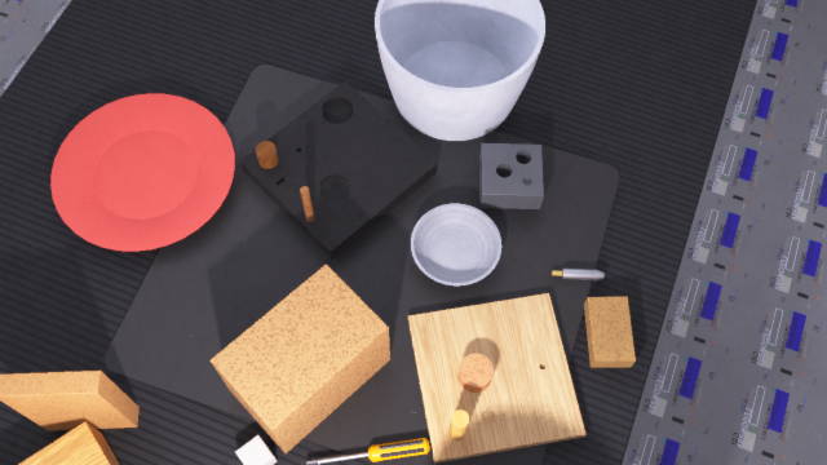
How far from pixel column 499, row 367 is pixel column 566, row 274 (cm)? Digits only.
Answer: 12
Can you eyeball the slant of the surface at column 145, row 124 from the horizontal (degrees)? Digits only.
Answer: 22
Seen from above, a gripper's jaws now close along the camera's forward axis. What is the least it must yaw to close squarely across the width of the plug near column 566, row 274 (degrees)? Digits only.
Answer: 3
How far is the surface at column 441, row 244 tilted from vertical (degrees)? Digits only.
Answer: 90
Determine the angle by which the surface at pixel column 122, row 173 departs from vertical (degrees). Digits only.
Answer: 90
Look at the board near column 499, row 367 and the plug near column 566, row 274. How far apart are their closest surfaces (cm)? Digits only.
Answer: 2
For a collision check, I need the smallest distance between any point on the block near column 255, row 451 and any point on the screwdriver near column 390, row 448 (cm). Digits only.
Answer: 3
